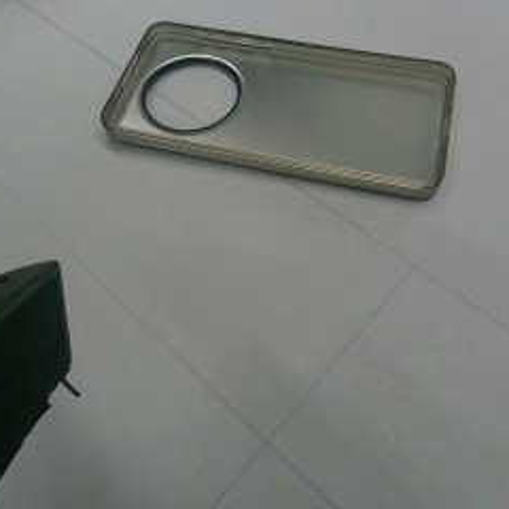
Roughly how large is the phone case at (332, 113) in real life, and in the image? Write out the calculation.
True span: about 17.4 cm
Opposite edges: (121, 75), (448, 134)
Span in pixels = sqrt((448 - 121)^2 + (134 - 75)^2) = 332 px
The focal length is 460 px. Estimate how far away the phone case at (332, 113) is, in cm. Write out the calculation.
Depth = focal length * true span / span in pixels = 460 * 17.4 / 332 = 24.1 cm
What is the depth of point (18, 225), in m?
0.219
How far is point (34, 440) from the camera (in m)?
0.174
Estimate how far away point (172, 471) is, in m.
0.165
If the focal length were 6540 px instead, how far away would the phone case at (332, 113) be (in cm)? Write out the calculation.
Depth = focal length * true span / span in pixels = 6540 * 17.4 / 332 = 342.8 cm
